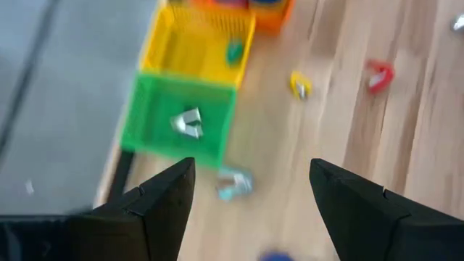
Move the jaws to point at the orange basket @ <270, 22>: how far each way?
Approximately 44mm right and 92mm up.
lateral offset of the green basket @ <167, 96> from the gripper fingers?
122mm left, more or less.
700mm forward along the gripper axis — would that still leave it short of the green basket @ <167, 96>? Reply YES or NO.
NO
Advance the TCP 700mm along its approach direction: would it remain short of the orange basket @ <270, 22>? Reply YES or NO.
NO
